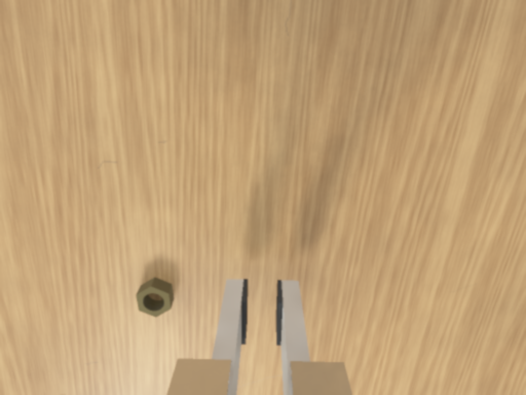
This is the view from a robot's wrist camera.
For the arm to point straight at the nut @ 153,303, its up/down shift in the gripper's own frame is one centimetre down.
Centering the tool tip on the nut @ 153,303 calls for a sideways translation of six centimetres to the left.
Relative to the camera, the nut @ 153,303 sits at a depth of eighteen centimetres.
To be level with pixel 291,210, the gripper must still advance two centimetres.
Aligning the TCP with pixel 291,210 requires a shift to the right.
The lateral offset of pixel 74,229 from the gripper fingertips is nine centimetres to the left.
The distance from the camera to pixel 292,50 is fifteen centimetres.
